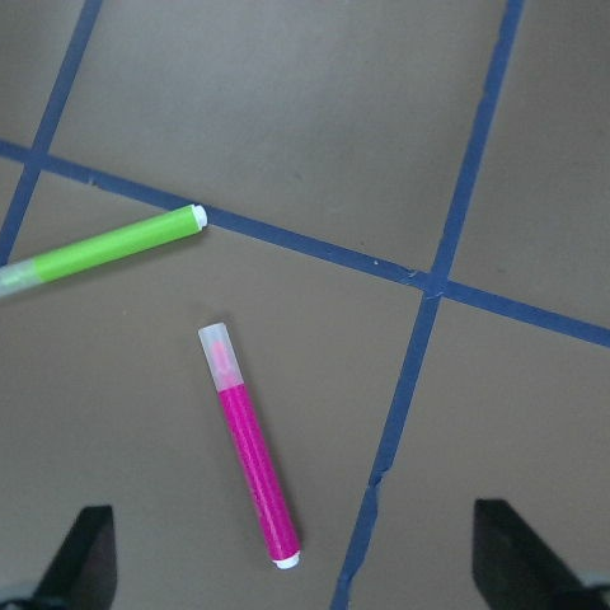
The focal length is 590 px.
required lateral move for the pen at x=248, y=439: left
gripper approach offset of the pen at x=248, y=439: 6.0 inches
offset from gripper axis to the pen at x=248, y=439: left by 0.4 inches and down by 1.2 inches
